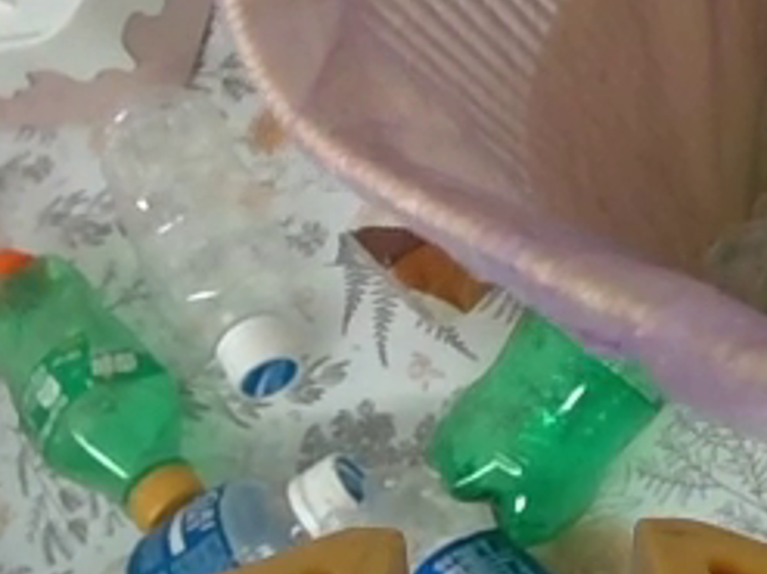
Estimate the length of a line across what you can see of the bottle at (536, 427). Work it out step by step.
Actual size ≈ 5.7 cm
Edge pixels: (474, 382), (605, 477)
Size in the image = sqrt((605 - 474)^2 + (477 - 382)^2) = 162 px
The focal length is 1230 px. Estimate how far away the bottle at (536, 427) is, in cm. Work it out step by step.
Depth = focal length * actual size / size in the image = 1230 * 5.7 / 162 = 43.3 cm
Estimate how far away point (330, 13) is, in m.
0.21
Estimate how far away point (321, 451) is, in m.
0.52
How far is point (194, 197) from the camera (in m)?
0.61
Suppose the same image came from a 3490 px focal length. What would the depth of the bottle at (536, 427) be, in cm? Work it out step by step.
Depth = focal length * actual size / size in the image = 3490 * 5.7 / 162 = 122.8 cm
